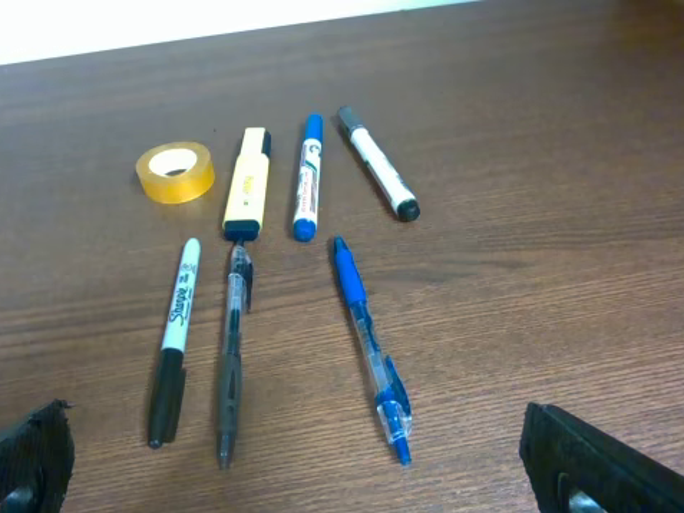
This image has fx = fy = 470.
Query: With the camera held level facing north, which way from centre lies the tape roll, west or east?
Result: West
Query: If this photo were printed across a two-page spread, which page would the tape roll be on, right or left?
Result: Left
